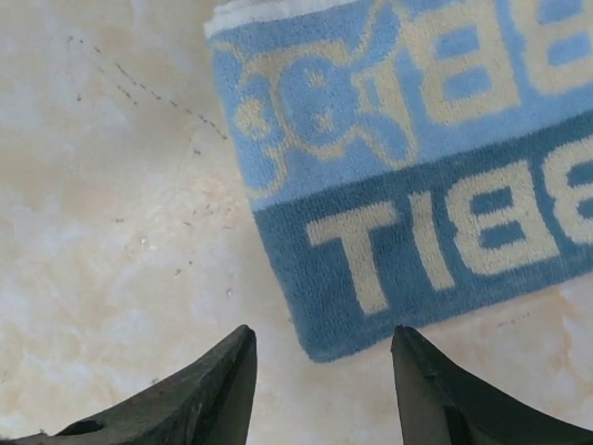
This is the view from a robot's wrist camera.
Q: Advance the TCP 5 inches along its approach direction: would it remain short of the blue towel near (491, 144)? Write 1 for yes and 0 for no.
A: 0
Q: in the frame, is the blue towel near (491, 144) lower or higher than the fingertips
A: higher
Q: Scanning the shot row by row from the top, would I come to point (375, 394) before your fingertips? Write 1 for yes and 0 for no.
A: 0
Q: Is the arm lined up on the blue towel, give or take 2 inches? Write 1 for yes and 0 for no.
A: 0
